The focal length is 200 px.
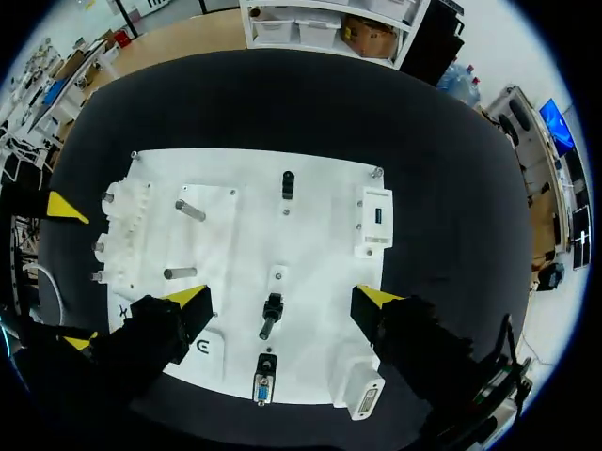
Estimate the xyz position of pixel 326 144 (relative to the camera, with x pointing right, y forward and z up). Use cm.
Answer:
(3.7, 19.1, 7.8)

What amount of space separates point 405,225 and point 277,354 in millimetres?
171

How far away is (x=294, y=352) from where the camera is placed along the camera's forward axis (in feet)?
0.469

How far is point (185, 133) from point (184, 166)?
0.052 metres

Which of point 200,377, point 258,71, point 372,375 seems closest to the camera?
point 372,375

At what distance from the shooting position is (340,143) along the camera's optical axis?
0.192 m

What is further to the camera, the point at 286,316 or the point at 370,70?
the point at 370,70

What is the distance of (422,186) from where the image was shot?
18.6cm

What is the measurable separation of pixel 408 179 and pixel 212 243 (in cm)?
20.7

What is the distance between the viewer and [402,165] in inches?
7.46

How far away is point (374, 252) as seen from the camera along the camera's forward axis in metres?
0.158

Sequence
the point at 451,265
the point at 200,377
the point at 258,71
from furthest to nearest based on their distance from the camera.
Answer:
the point at 258,71
the point at 451,265
the point at 200,377

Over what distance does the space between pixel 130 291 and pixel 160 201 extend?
103 millimetres

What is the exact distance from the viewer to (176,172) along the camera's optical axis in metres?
0.178

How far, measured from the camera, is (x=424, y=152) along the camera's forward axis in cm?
19.5

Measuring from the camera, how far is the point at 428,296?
0.531 ft

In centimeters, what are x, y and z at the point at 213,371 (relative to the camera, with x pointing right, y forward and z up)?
(-7.3, 13.7, -14.4)

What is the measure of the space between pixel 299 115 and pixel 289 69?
0.097m

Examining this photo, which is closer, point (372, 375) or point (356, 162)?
point (372, 375)

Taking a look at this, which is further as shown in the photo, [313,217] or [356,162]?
[356,162]

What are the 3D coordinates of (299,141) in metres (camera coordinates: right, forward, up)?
(0.009, 0.191, 0.080)

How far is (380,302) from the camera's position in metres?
0.081

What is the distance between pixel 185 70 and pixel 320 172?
29.3 centimetres
